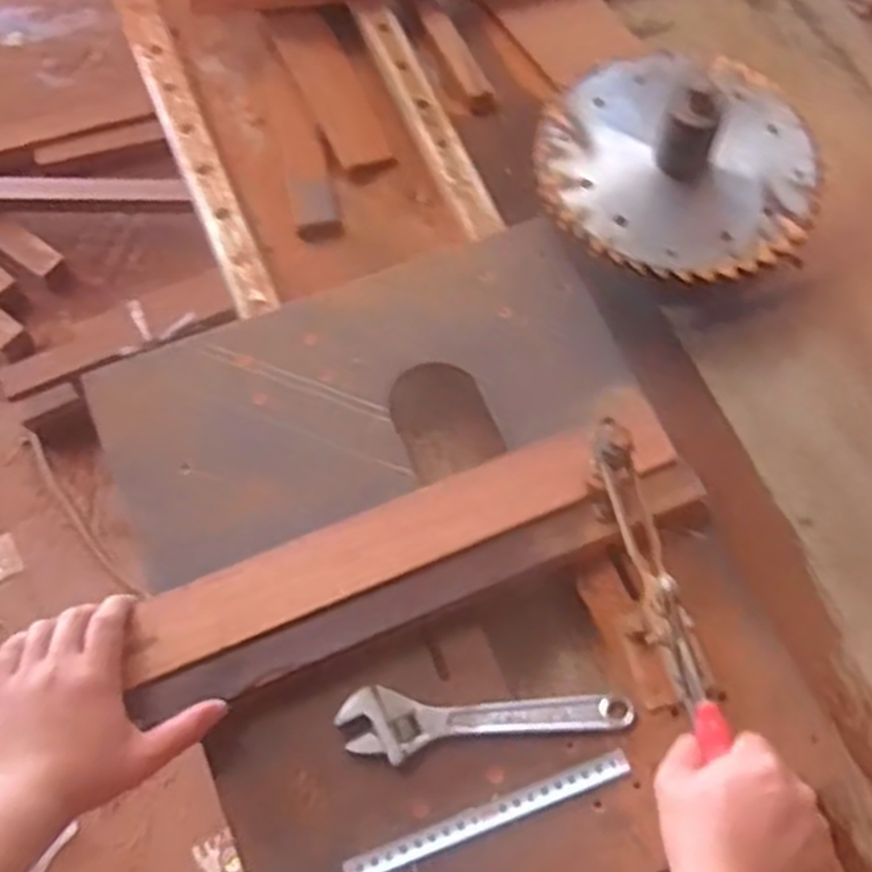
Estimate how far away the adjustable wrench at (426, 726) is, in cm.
65.4
